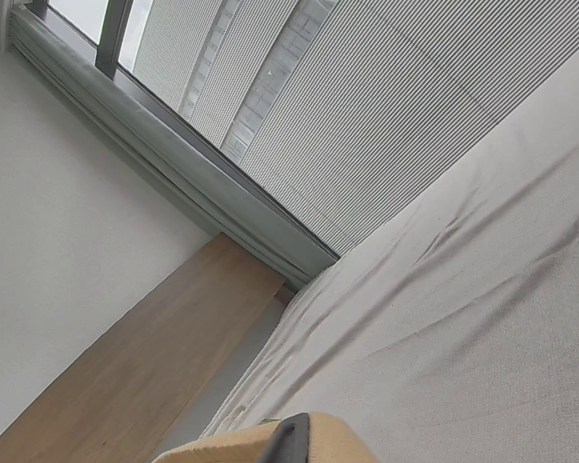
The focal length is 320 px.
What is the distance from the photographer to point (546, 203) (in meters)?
0.32

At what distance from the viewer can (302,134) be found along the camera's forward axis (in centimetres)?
122.9

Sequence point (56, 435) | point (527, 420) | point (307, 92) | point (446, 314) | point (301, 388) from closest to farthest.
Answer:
point (527, 420) → point (446, 314) → point (301, 388) → point (56, 435) → point (307, 92)

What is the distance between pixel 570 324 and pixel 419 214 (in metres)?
0.62

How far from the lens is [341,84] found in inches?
41.76

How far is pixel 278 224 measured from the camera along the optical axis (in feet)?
4.43

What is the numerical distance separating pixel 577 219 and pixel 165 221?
1.53m

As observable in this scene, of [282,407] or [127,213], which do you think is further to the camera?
[127,213]

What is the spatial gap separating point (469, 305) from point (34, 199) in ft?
5.29

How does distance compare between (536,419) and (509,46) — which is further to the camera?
(509,46)

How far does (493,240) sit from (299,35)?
1002 mm

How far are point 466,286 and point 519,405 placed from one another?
197 mm

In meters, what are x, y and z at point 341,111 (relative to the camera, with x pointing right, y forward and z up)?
(0.182, 1.108, 0.432)

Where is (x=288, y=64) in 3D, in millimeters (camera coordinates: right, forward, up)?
(-8, 1119, 621)

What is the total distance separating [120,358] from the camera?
97.6 cm

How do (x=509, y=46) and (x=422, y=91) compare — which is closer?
(x=509, y=46)

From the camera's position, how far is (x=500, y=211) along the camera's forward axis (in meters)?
0.42

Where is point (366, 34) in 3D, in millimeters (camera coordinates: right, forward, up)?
(243, 940, 647)

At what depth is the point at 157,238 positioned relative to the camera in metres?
1.42

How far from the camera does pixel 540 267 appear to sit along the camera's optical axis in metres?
0.26

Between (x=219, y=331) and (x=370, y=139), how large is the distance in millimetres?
916

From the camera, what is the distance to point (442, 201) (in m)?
0.71

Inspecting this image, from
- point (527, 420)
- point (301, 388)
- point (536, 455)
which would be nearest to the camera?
point (536, 455)
